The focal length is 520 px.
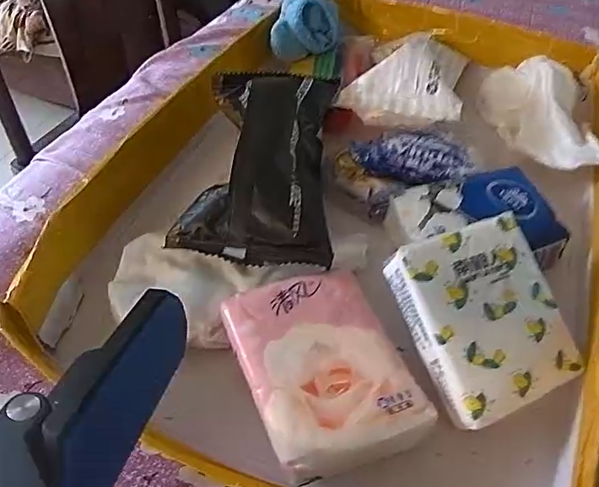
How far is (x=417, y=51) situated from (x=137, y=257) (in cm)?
18.2

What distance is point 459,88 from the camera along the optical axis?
323 millimetres

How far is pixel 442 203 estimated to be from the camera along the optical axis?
228 millimetres

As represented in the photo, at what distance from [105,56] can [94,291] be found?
2.222 feet

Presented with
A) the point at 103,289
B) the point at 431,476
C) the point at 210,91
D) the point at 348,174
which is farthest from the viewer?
the point at 210,91

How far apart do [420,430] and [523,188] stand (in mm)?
129

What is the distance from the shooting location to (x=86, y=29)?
0.738 metres

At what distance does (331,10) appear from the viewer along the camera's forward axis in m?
0.321

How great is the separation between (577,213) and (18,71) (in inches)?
72.34

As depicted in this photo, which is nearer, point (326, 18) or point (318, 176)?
point (318, 176)

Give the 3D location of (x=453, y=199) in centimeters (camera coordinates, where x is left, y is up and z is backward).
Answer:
(-7.0, 1.9, -22.9)

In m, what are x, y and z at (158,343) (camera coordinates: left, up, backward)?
(0.030, -0.021, -0.105)

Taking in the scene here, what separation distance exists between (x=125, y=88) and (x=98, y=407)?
0.313m

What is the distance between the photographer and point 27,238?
251 mm

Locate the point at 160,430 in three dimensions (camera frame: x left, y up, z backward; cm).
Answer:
(5.7, -7.5, -19.3)

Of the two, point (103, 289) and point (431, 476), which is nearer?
point (431, 476)

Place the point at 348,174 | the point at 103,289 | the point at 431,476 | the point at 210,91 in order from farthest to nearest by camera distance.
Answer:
the point at 210,91 → the point at 348,174 → the point at 103,289 → the point at 431,476

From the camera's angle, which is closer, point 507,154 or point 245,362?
point 245,362

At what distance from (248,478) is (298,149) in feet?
0.505

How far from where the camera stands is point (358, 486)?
6.90 inches

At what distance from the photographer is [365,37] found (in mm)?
345

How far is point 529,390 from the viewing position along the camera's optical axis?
0.170m

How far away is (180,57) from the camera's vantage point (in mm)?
362
